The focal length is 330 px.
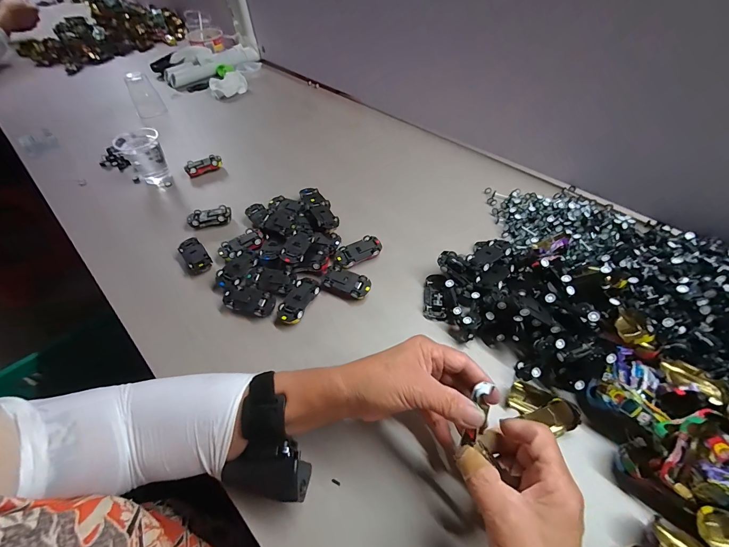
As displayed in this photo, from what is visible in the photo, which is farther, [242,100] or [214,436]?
[242,100]

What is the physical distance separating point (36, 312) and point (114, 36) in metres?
1.088

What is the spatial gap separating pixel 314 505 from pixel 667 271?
17.34 inches

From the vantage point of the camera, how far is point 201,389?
0.294 meters

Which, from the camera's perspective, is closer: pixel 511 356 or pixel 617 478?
pixel 617 478

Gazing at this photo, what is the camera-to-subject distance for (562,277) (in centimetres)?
36.0

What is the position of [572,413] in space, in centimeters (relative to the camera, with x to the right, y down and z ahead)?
(20.1, 13.5, 31.5)

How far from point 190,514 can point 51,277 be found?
1.403 meters

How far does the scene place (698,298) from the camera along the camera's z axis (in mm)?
352

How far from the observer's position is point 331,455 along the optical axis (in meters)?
0.308

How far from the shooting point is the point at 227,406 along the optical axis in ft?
0.906

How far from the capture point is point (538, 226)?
1.577ft

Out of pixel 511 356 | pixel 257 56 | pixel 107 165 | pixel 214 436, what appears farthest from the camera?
pixel 257 56

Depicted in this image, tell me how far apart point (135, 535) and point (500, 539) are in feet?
0.799

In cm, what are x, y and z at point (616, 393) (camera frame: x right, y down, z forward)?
(23.1, 11.0, 29.9)

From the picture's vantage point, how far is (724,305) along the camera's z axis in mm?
336

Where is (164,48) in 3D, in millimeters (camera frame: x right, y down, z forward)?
(-571, -641, 931)

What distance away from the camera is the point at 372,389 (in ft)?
0.846

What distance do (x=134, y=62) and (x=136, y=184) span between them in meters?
0.554

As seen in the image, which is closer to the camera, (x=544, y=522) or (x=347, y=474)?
(x=544, y=522)

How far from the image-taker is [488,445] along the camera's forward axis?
0.275 metres

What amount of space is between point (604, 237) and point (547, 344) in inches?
8.78

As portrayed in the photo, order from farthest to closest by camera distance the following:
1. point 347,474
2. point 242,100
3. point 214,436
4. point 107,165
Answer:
point 242,100 → point 107,165 → point 347,474 → point 214,436
